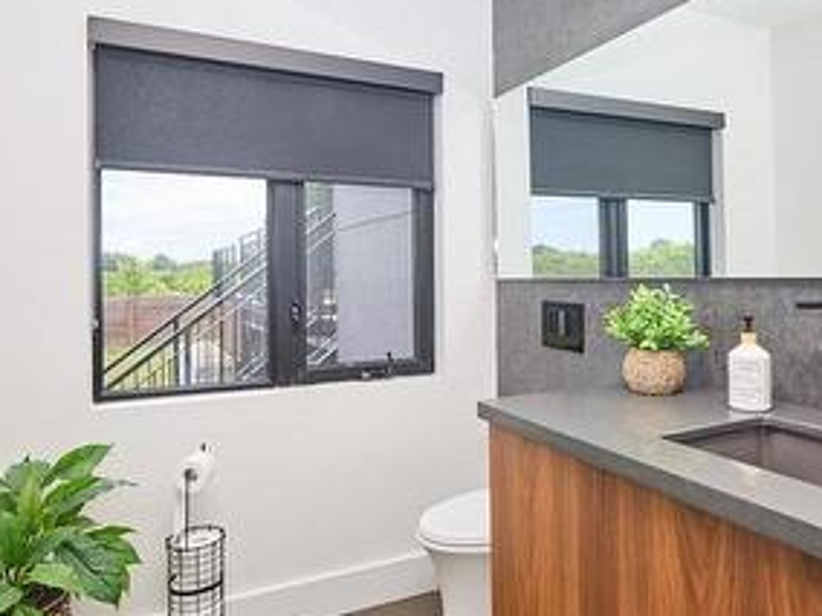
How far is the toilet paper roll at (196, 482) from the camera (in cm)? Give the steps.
Endpoints: (202, 443), (180, 532)
Physical size ≈ 29.5 cm
Apparent size = √((202 - 180)² + (532 - 443)²) = 92 px
Focal length ≈ 600 px
Distance = focal length × physical size / apparent size = 600 × 29.5 / 92 = 192.4 cm
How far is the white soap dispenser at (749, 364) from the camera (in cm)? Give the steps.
Endpoints: (749, 315), (749, 413)
Physical size ≈ 24.1 cm
Apparent size = 413 - 315 = 98 px
Distance = focal length × physical size / apparent size = 600 × 24.1 / 98 = 147.6 cm
